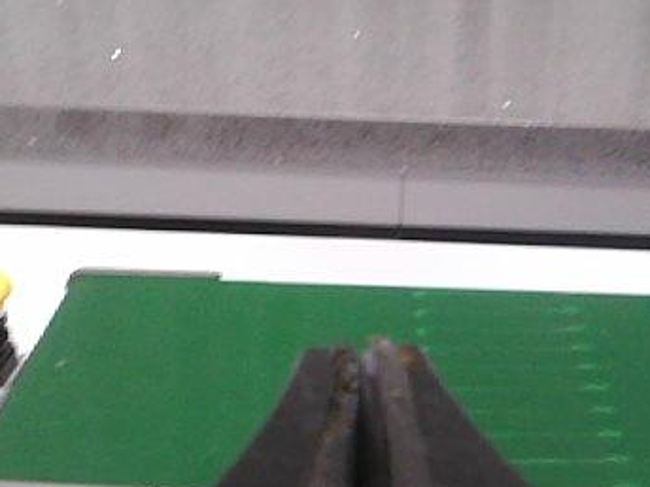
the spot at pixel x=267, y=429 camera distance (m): 0.097
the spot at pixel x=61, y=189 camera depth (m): 0.662
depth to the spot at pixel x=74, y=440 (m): 0.376
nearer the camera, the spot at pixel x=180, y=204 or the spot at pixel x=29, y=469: spot at pixel x=29, y=469
